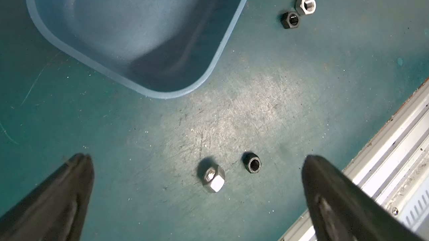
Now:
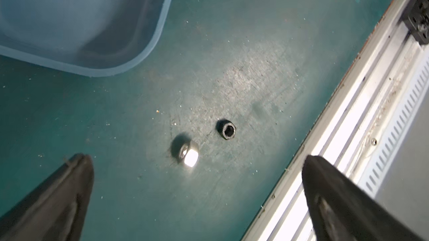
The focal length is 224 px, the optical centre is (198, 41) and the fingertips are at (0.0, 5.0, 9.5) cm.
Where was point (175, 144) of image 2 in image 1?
[202, 165]
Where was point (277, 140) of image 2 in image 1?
[298, 185]
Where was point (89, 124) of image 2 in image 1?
[131, 128]
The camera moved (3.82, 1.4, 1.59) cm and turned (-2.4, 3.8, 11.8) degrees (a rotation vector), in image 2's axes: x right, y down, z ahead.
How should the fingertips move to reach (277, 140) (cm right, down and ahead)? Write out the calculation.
In image 1: (298, 185)
Lens distortion: small, but non-square pixels can throw off triangulation
Depth by eye: about 28.8 cm
Right of the camera: about 10.3 cm
Down from the camera: about 12.0 cm
From the fingertips = (right, down, depth) - fingertips = (10.3, 12.0, 28.8) - (0.0, 5.0, 9.5) = (10.3, 7.0, 19.3) cm
If I closed now, would that point be between the fingertips? no
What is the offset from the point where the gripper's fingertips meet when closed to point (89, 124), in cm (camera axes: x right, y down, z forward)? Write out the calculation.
In image 1: (131, 128)
Lens distortion: small
Corrected for the turn = (131, 128) rotated by (2.4, -3.8, -11.8) degrees = (134, 132)
Parallax in x = 134 - 89 = 45 px
Pixels from centre = 134 - 198 = -64 px
Depth = (focal length * move right - pixels from centre * move ahead) / parallax = (224 * 3.82 - (-64) * 1.59) / 45 = (855.68 - (-101.76)) / 45 = 957.44 / 45 = 21.3 cm
Right of the camera: about -10.3 cm
Down from the camera: about 7.4 cm
From the fingertips = (right, down, depth) - fingertips = (-10.3, 7.4, 21.3) - (0.0, 5.0, 9.5) = (-10.3, 2.4, 11.8) cm
If I closed now, would that point be between the fingertips? no
